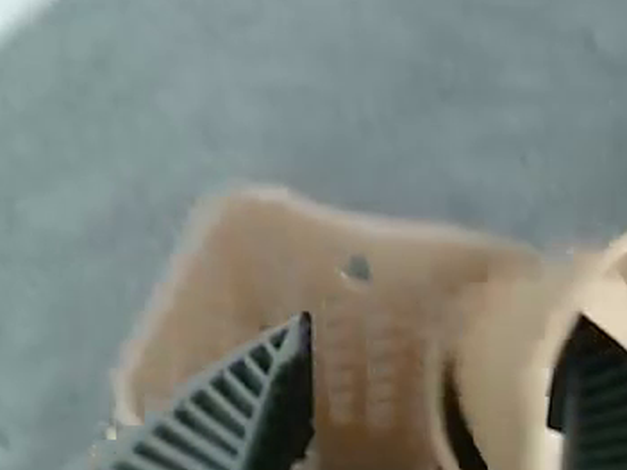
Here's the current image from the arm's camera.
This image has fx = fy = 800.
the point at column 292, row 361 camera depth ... 0.118 m
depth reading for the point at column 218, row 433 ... 0.102 m
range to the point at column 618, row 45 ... 0.478 m
